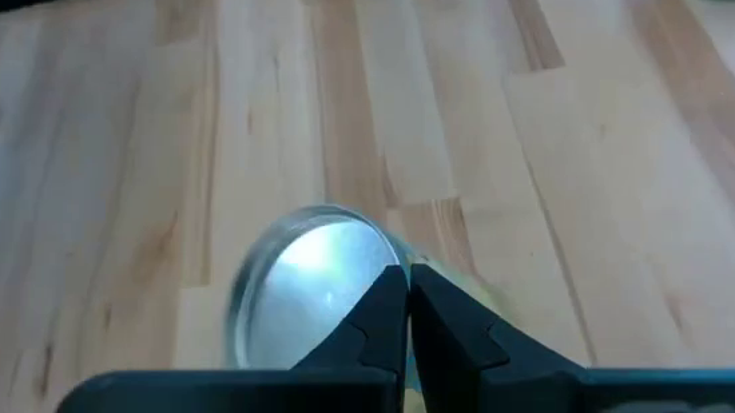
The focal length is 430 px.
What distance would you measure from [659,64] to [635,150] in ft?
0.218

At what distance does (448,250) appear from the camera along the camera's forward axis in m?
0.242

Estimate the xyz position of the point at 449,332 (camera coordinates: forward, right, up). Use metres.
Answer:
(0.071, 0.014, -0.021)

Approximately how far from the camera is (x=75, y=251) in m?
0.282

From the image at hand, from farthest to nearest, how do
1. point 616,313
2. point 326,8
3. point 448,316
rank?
point 326,8 → point 616,313 → point 448,316

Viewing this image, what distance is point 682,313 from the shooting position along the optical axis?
0.209m

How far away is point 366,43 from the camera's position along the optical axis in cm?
31.8

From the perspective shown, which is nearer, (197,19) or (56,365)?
(56,365)

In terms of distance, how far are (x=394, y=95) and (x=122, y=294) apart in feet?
0.706

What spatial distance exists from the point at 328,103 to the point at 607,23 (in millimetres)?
196

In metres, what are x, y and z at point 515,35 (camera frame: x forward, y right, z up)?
(0.299, 0.102, 0.118)

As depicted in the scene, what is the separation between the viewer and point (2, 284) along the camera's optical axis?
0.281m

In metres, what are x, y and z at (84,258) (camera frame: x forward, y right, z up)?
(0.279, -0.184, -0.034)

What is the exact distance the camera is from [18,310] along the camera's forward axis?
270 mm

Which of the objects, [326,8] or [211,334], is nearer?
[211,334]

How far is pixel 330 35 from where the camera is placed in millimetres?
328

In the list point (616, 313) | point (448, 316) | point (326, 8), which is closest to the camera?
point (448, 316)

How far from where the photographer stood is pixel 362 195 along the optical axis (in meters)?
0.265

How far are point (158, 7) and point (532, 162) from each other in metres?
0.341

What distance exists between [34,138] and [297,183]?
8.92 inches

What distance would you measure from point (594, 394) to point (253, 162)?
27.6 cm

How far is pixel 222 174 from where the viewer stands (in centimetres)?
29.0

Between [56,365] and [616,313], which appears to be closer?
[616,313]
